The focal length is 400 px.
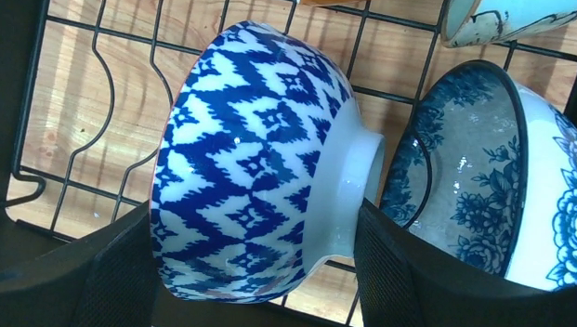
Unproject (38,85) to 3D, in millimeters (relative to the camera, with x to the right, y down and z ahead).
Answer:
(-162, -51, 250)

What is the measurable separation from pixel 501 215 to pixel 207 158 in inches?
5.57

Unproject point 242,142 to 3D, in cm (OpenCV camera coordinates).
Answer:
(-1.3, -0.6, 11.2)

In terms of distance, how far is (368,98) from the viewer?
0.223 metres

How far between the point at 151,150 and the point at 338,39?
0.130 m

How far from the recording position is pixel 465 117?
181 millimetres

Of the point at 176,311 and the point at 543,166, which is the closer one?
the point at 543,166

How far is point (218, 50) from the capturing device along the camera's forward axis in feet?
0.398

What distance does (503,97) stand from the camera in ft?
0.503

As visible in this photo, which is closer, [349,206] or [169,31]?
[349,206]

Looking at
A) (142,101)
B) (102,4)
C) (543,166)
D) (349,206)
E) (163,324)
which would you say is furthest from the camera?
(142,101)

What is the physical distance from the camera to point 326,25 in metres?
0.221

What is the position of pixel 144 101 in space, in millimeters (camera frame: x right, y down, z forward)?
(-88, -38, 241)

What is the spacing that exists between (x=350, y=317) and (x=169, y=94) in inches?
6.58

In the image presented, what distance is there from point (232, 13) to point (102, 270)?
18.0 centimetres

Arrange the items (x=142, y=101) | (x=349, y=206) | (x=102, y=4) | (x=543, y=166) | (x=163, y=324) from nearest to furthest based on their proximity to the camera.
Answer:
(x=543, y=166) → (x=349, y=206) → (x=163, y=324) → (x=102, y=4) → (x=142, y=101)

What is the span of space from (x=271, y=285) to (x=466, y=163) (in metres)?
0.119

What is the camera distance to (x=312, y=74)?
13.0 centimetres

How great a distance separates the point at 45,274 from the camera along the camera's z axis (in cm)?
7.4

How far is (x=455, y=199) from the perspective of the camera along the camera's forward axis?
20.2 centimetres

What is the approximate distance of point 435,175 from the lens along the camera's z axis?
204mm

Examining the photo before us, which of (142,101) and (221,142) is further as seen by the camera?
(142,101)

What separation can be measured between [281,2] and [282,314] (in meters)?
0.171
